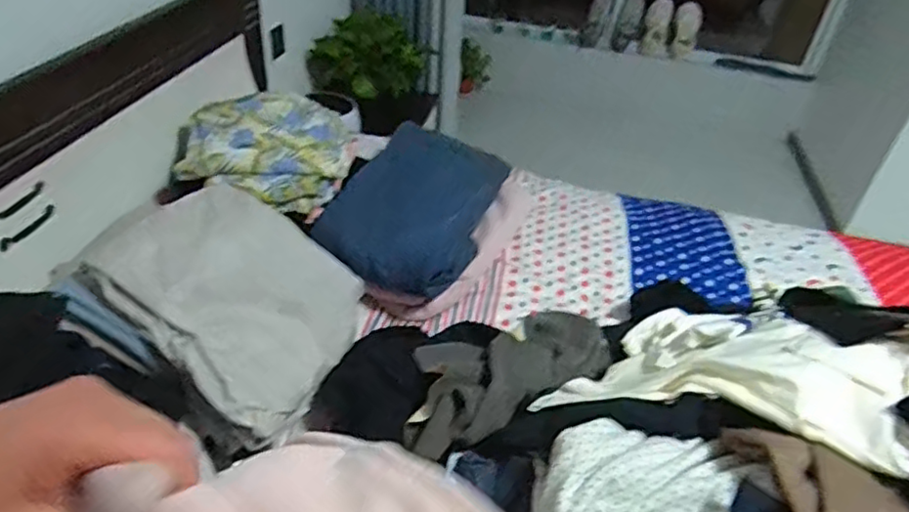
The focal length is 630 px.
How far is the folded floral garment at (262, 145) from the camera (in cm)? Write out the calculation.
Edges: (186, 122), (348, 170)
Actual size ≈ 33.7 cm
Size in the image = √((348 - 186)² + (170 - 122)²) = 169 px
Depth = focal length · actual size / size in the image = 630 · 33.7 / 169 = 125.6 cm
